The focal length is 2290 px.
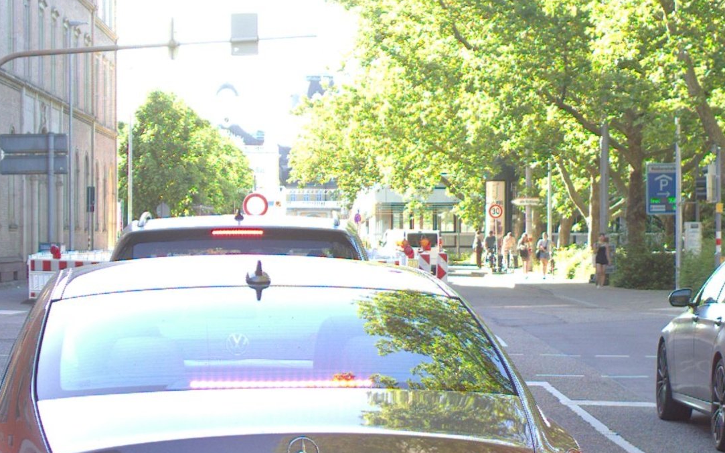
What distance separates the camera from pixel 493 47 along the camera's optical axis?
239 ft

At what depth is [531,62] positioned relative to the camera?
71.1 metres

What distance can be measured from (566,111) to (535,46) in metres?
3.71

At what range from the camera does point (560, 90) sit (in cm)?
6908

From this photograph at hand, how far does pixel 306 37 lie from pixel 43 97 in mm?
20592

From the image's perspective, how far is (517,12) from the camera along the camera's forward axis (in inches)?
2648

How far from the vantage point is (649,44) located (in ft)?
180

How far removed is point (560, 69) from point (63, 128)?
15.8m

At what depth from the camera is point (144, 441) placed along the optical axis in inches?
222

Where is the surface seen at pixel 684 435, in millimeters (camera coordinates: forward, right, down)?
(17719, 2490, 1610)

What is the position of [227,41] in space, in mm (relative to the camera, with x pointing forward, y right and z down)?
(47884, -2824, -3844)

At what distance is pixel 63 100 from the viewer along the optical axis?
234 feet

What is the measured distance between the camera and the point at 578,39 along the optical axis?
65.6 metres

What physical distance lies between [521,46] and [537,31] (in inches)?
43.2

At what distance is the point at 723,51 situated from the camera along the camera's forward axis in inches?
2073

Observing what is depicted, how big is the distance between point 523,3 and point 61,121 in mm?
15003

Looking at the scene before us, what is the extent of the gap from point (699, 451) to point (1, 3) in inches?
1780

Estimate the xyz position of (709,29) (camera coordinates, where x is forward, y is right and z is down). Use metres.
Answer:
(54.68, 8.25, -4.66)
